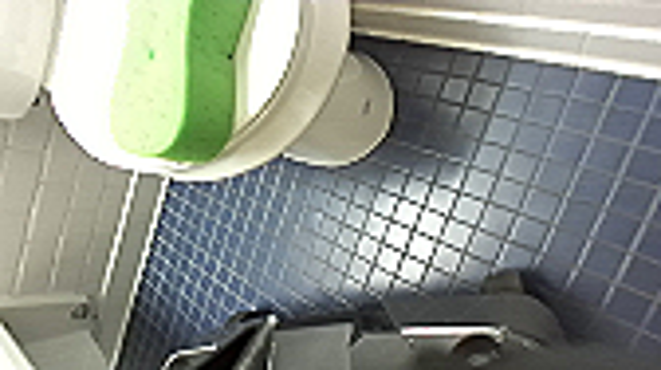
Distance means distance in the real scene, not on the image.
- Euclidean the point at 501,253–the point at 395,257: 20.1 cm
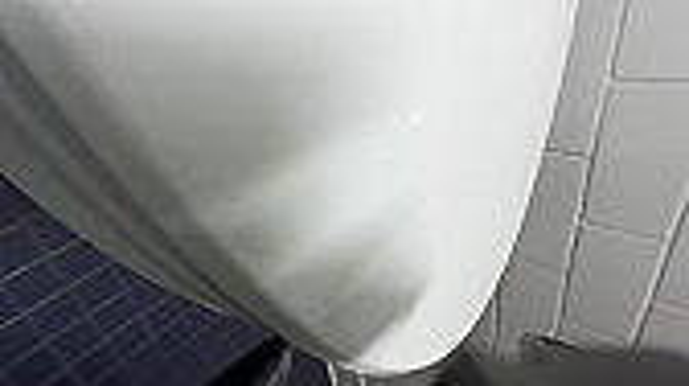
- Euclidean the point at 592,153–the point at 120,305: 65.1 cm
